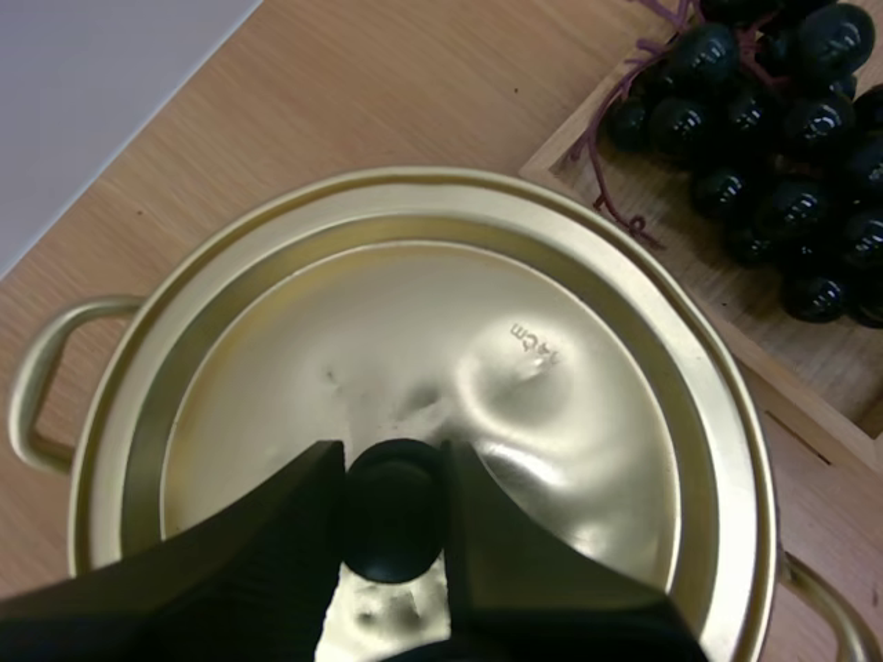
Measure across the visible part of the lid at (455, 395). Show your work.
Physical size ≈ 16.4 cm
Opposite edges: (117, 349), (760, 438)
Size in pixels = sqrt((760 - 117)^2 + (438 - 349)^2) = 649 px
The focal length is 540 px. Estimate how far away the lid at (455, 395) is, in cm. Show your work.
Distance from the camera = focal length * physical size / size in pixels = 540 * 16.4 / 649 = 13.6 cm
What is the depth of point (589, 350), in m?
0.139
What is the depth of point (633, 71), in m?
0.188
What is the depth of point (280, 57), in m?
0.239
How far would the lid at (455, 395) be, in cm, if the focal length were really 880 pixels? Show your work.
Distance from the camera = focal length * physical size / size in pixels = 880 * 16.4 / 649 = 22.2 cm
